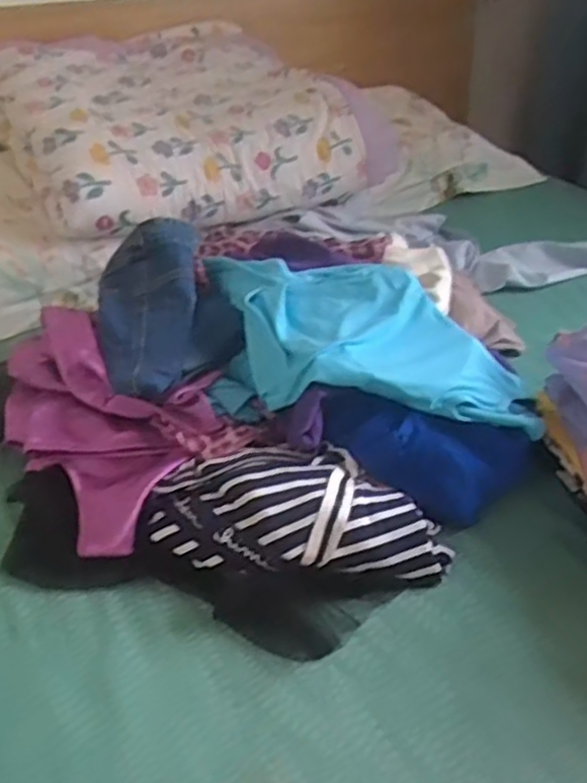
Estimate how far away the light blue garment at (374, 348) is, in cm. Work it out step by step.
Edges: (208, 394), (538, 416)
Physical size ≈ 36.2 cm
Size in pixels = √((538 - 208)² + (416 - 394)²) = 331 px
Focal length ≈ 760 px
Distance from the camera = focal length × physical size / size in pixels = 760 × 36.2 / 331 = 83.1 cm
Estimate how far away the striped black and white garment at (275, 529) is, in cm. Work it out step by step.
Edges: (147, 497), (454, 555)
Physical size ≈ 28.7 cm
Size in pixels = √((454 - 147)² + (555 - 497)²) = 312 px
Distance from the camera = focal length × physical size / size in pixels = 760 × 28.7 / 312 = 69.9 cm
